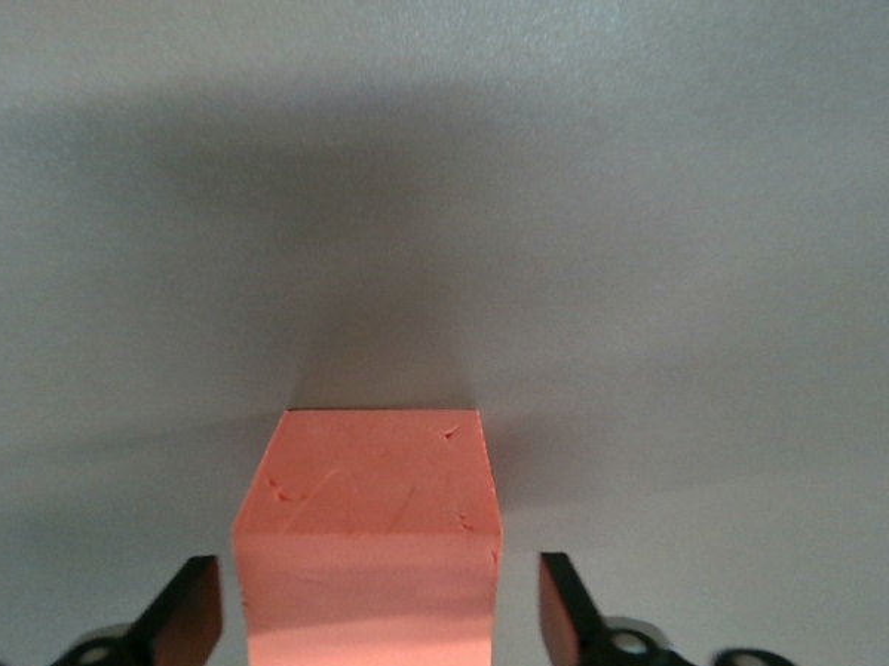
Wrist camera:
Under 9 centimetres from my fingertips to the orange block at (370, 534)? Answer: yes
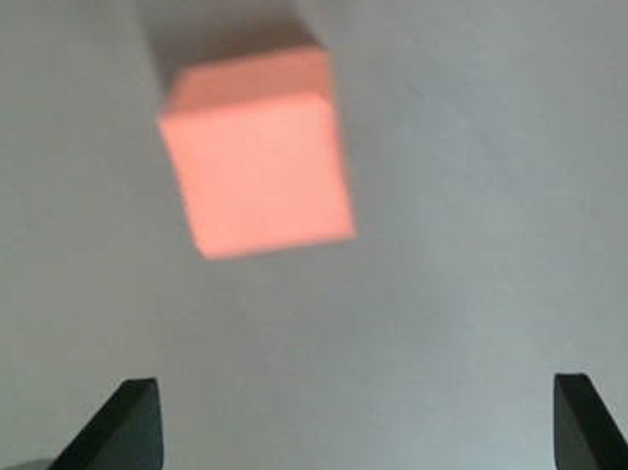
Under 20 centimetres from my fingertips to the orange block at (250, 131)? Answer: yes
